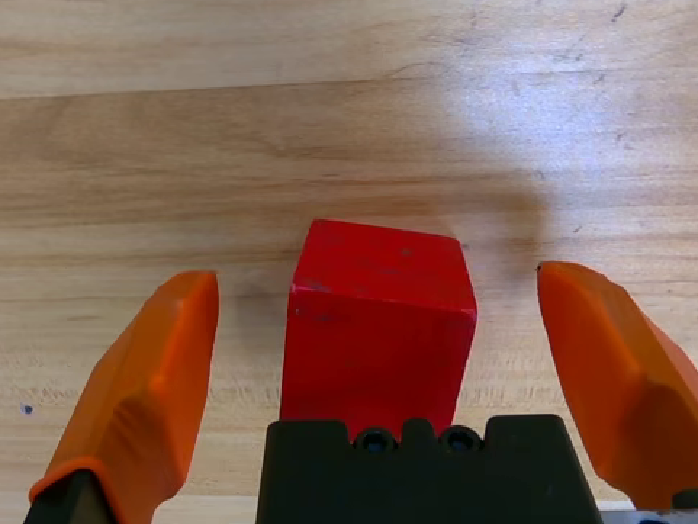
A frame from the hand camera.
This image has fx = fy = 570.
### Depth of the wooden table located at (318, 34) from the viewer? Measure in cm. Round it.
The range from the camera to the wooden table located at (318, 34) is 14cm.

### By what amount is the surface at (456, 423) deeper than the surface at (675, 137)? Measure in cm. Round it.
Measured from the camera, the surface at (456, 423) sits behind the surface at (675, 137) by 4cm.

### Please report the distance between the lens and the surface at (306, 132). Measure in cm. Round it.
In camera coordinates, the surface at (306, 132) has a depth of 15cm.

